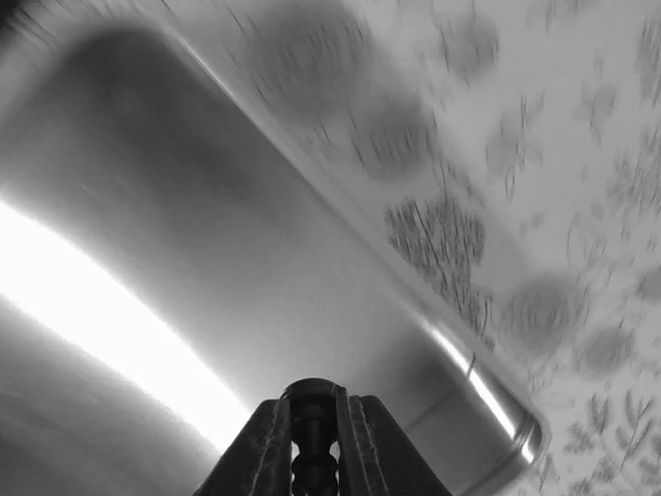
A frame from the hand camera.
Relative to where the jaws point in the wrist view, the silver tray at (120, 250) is 0.004 meters up.
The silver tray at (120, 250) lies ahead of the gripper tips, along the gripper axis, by 0.071 meters.
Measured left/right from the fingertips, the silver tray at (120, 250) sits 0.069 meters to the left.
